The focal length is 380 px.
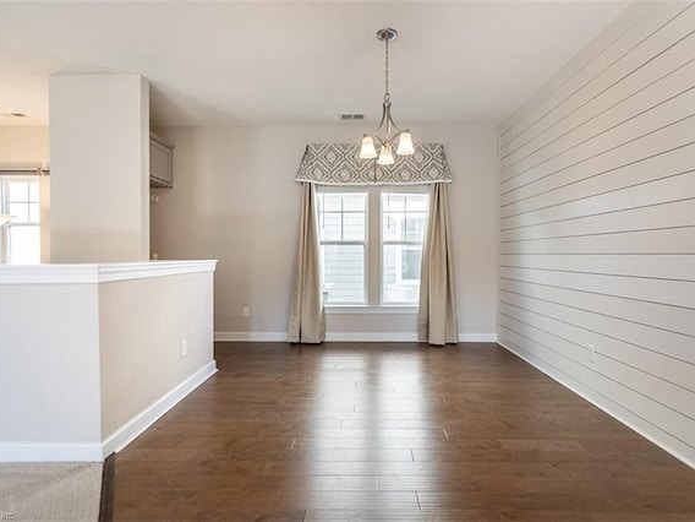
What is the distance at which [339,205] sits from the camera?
4876 millimetres

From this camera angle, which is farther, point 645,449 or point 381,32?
point 381,32

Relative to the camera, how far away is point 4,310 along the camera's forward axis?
6.86ft

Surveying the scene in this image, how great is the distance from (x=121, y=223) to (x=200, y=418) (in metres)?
1.96

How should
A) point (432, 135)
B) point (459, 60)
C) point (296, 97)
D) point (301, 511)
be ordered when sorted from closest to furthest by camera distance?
point (301, 511)
point (459, 60)
point (296, 97)
point (432, 135)

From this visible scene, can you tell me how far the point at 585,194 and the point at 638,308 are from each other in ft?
3.15

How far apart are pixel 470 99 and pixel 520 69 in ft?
2.35

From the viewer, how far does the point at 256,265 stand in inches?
192

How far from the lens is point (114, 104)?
3.51 metres

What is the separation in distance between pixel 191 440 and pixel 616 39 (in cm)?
372

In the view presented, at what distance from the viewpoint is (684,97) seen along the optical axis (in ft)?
6.38

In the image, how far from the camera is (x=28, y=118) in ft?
15.3

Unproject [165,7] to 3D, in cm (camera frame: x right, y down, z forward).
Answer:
(-116, -162, 250)

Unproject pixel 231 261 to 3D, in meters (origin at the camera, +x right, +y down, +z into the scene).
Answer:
(-1.45, 0.01, 4.90)

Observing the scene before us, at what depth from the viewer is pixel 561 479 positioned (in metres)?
1.84

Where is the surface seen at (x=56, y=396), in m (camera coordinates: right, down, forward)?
(-1.55, 0.73, 2.12)

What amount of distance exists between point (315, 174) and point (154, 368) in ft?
9.46

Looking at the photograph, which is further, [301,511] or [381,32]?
[381,32]

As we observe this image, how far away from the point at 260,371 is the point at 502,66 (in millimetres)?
3431

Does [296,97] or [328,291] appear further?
[328,291]

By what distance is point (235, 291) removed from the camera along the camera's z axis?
16.1ft

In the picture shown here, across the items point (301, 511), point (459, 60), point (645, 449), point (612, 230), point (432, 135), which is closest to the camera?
point (301, 511)

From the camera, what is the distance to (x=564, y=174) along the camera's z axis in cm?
310
